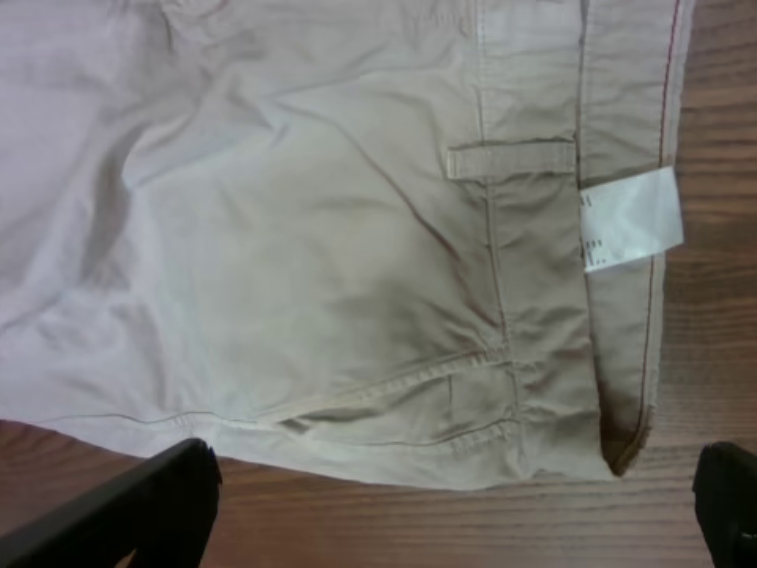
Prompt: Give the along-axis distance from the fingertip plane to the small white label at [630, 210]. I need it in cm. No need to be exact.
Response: 15 cm

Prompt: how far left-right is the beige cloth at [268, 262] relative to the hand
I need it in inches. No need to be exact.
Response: left: 4 in

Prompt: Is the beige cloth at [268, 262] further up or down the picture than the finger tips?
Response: up

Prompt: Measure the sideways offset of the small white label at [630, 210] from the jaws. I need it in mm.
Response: right: 76 mm

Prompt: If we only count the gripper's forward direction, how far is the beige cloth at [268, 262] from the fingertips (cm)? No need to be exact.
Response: 18 cm

